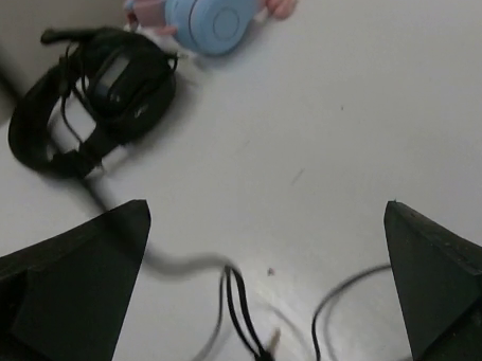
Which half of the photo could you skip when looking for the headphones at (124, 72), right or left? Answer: Right.
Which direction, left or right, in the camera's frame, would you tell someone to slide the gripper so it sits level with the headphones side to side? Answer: Left.
